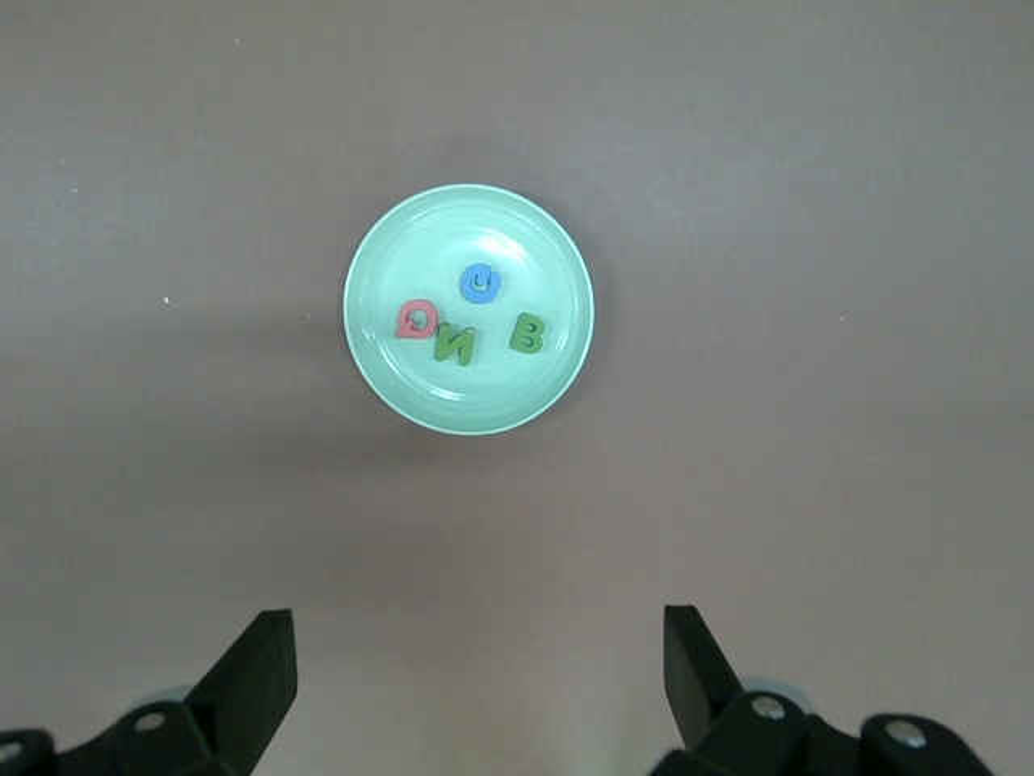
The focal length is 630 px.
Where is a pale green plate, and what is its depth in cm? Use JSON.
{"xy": [472, 249], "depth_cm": 50.3}
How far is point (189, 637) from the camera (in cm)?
59.2
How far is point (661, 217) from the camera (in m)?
0.499
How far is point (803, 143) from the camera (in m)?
0.485
